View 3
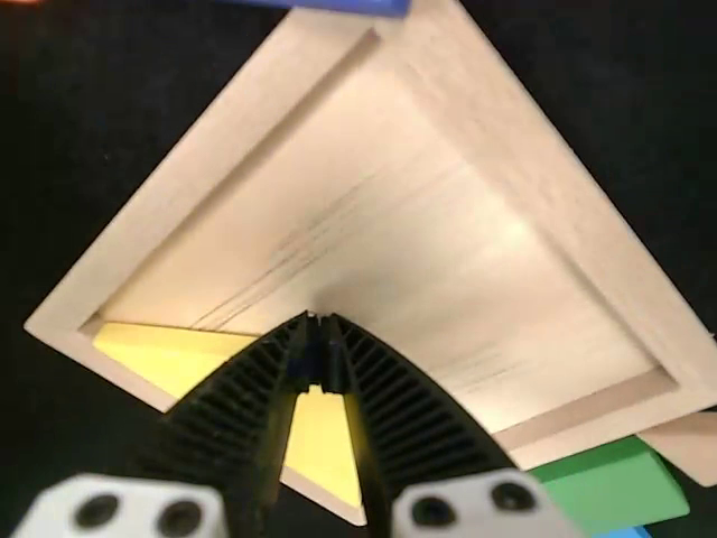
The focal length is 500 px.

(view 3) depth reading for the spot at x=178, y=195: 110 mm
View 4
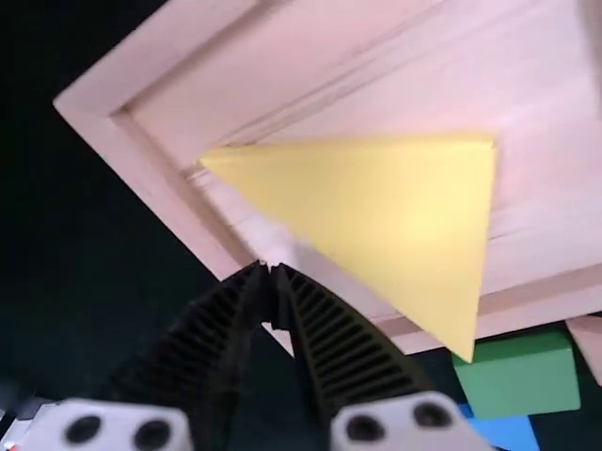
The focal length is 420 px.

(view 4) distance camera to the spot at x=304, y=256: 135 mm
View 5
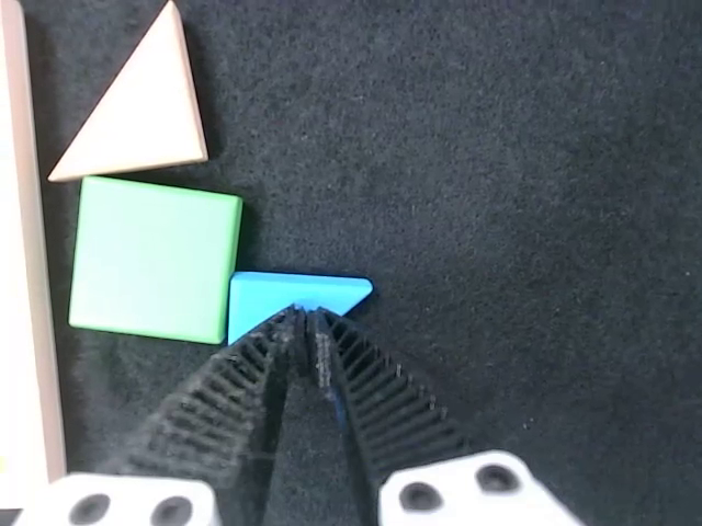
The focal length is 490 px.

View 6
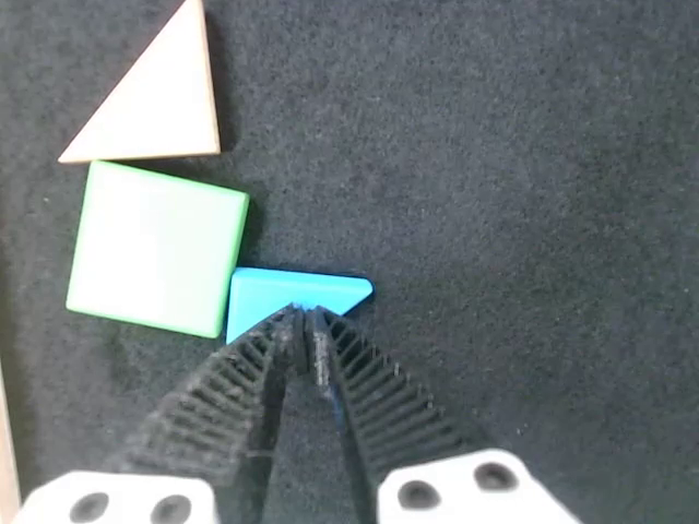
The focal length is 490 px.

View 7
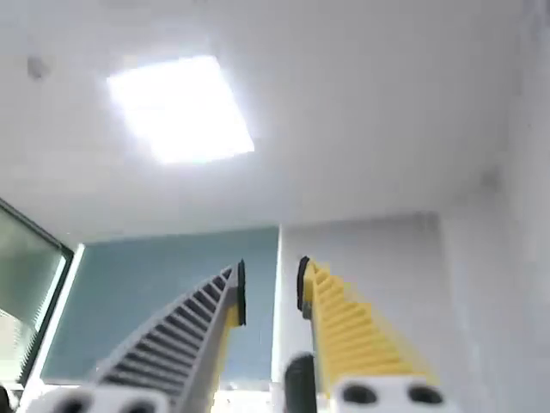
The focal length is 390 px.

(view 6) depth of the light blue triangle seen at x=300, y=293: 118 mm
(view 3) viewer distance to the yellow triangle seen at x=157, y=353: 136 mm
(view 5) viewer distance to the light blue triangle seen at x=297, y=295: 123 mm
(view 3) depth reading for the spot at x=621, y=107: 96 mm
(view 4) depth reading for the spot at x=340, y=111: 104 mm
